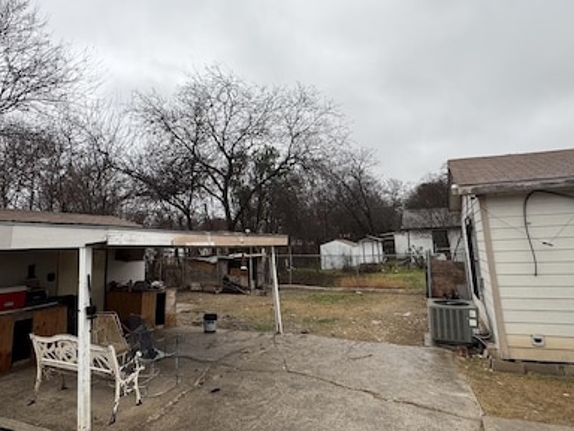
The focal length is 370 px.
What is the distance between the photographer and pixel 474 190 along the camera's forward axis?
20.0 feet

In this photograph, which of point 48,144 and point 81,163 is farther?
point 81,163

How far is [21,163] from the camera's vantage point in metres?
12.5

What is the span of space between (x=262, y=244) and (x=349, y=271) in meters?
14.7

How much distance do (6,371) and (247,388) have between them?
4013mm

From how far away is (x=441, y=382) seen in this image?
5.52m

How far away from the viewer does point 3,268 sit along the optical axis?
662 cm

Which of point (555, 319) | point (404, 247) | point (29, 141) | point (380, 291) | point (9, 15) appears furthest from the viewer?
point (404, 247)

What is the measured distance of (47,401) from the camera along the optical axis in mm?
4710

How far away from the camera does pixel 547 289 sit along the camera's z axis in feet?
19.8

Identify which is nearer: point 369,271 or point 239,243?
point 239,243

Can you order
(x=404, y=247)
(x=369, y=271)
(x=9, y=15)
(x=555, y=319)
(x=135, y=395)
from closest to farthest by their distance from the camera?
1. (x=135, y=395)
2. (x=555, y=319)
3. (x=9, y=15)
4. (x=369, y=271)
5. (x=404, y=247)

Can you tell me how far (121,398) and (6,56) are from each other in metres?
10.7

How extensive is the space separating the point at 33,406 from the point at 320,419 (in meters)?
3.51

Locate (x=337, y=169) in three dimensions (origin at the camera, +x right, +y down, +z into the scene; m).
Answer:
(3.75, -3.86, 29.25)

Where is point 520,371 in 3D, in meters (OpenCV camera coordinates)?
(3.44, 2.26, 6.07)

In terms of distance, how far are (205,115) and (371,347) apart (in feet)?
49.2

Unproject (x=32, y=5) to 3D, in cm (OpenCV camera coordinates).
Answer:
(-768, -632, 977)

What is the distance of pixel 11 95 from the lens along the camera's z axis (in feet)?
33.4

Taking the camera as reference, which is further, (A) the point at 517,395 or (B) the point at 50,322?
(B) the point at 50,322

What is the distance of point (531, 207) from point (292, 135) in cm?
1464

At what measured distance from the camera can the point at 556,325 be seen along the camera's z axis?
6.01m

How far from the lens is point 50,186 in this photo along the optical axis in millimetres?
15432
